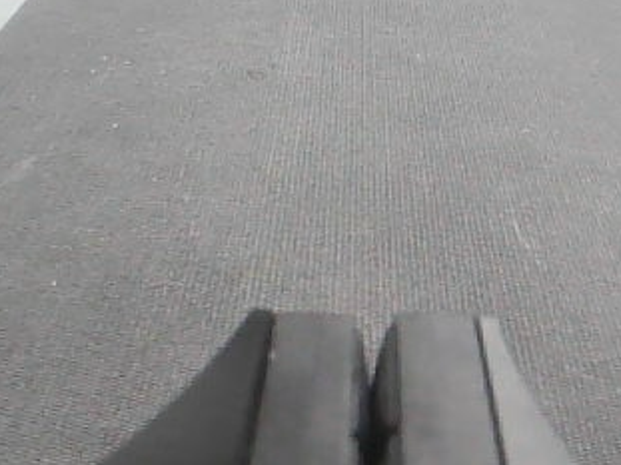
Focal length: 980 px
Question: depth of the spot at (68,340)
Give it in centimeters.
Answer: Approximately 30.1 cm.

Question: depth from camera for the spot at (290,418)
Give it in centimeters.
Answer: Approximately 9.3 cm.

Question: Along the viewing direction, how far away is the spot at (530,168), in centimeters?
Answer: Approximately 42.3 cm.

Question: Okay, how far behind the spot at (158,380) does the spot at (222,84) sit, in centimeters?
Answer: Approximately 17.9 cm.

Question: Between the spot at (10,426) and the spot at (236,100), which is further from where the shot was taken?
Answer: The spot at (236,100).

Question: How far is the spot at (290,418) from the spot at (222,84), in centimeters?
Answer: Approximately 38.9 cm.

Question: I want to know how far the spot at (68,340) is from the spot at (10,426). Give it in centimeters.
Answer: Approximately 3.8 cm.

